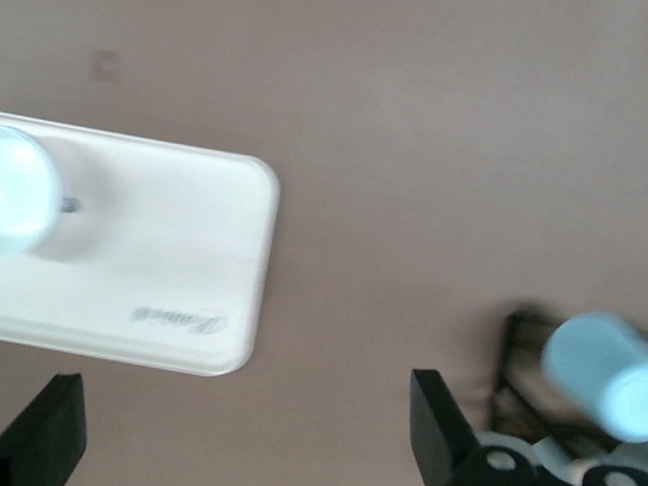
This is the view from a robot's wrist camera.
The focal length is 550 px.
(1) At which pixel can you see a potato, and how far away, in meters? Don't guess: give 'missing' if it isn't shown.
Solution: missing
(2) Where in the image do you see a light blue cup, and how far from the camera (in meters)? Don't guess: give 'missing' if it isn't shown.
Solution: 611,375, 0.411 meters
